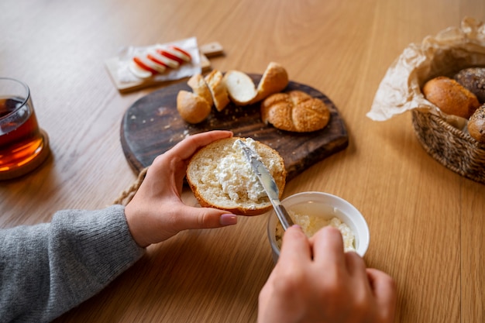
the white ceramic bowl at x=325, y=210 broader than 13 cm
Reply YES or NO. Answer: NO
How wide is the small bread bun at x=233, y=176 from the gripper's point of view? Answer: 9.7 cm
What is the distance between the camera and the white paper liner at x=170, y=71? Answer: 86.5 cm
